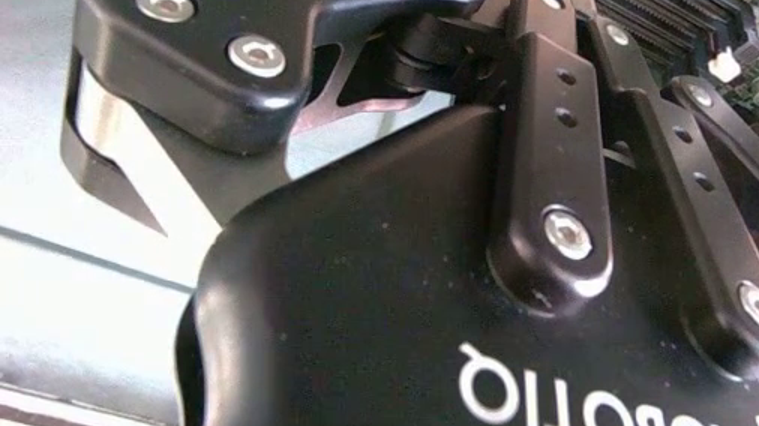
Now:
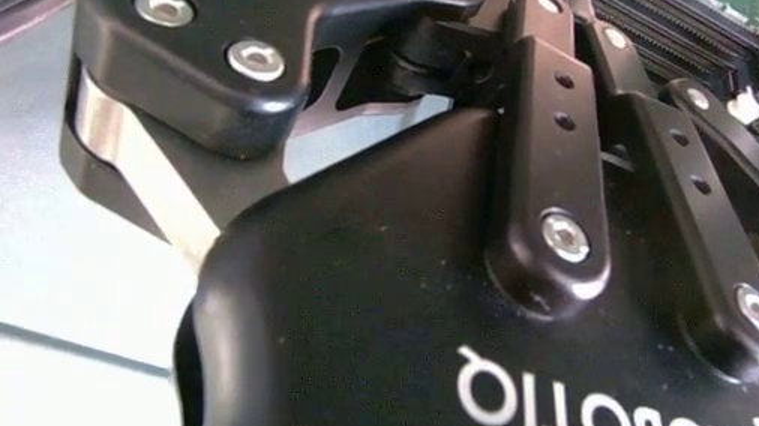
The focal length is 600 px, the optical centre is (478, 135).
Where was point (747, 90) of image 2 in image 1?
[727, 50]
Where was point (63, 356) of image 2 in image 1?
[83, 267]
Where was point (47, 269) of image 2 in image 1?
[67, 191]
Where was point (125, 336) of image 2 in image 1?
[139, 254]
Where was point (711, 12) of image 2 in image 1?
out of view
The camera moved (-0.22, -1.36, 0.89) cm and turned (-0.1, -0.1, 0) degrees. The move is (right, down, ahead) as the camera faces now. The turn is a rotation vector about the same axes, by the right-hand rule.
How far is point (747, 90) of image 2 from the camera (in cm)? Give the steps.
Same point in image 1: (727, 50)
Lens distortion: small
Corrected for the turn = (727, 50) rotated by (0.1, 0.1, 0) degrees = (728, 49)
Disparity in y = 49 - 90 = -41 px
Pixels from centre = 49 - 135 = -86 px
Depth = (focal length * move down - pixels from centre * move ahead) / disparity = (600 * (-1.36) - (-86) * 0.89) / (-41) = (-816 - (-76.54)) / (-41) = -739.46 / (-41) = 18.0 cm
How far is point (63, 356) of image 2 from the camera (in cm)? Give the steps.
Same point in image 1: (83, 267)
Lens distortion: too large to triangulate
Depth: about 10.3 cm
